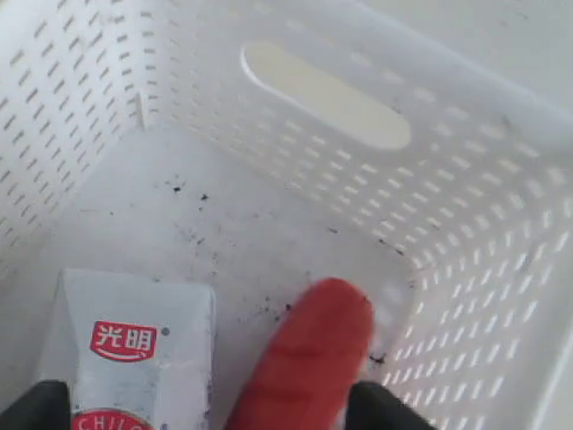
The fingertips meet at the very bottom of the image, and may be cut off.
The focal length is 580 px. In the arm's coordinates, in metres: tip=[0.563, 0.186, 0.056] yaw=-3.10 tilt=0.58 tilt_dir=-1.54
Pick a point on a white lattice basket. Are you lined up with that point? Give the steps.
White lattice basket: at (40, 159)
Where the gripper would land: (208, 418)
Gap right in the picture ≈ -0.053 m
Gap up in the picture ≈ 0.077 m
Picture right, in the arm's axes = (cos(yaw), sin(yaw)) = (cos(-3.10), sin(-3.10)) = (-0.999, -0.042)
Picture up, in the arm's axes = (-sin(yaw), cos(yaw)) = (0.042, -0.999)
Move = gap right × picture right + gap up × picture up = -0.053 × (-0.999, -0.042) + 0.077 × (0.042, -0.999) = (0.056, -0.075) m
Target = tip + move = (0.563, 0.186) + (0.056, -0.075) = (0.619, 0.111) m
Distance to move = √(0.056² + (-0.075)²) = 0.094 m
Lined up (within 0.02 m)? 0.094 ≥ 0.02, so no
